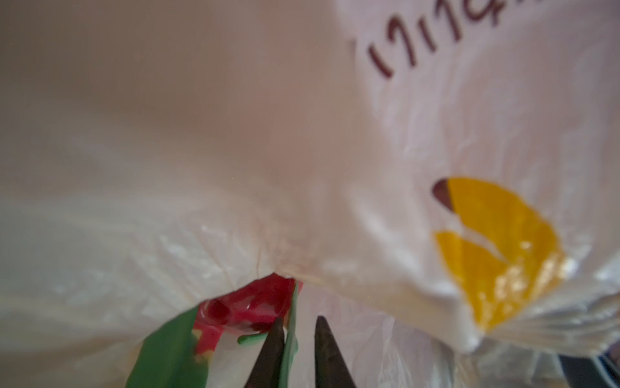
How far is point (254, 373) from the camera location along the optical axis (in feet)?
0.213

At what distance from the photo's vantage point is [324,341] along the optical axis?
77mm

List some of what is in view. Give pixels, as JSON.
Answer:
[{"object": "red strawberry", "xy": [255, 302]}]
